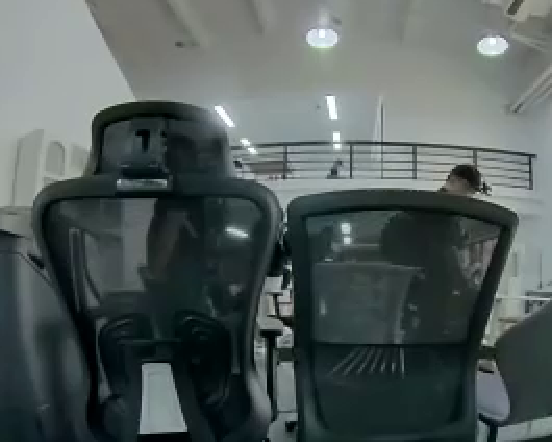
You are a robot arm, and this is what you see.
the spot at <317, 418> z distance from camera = 0.600 meters.
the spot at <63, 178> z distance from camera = 2.102 meters.
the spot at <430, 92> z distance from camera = 5.364 meters.
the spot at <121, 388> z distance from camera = 0.610 meters.
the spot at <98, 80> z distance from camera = 2.629 meters.
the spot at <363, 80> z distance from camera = 5.502 meters.
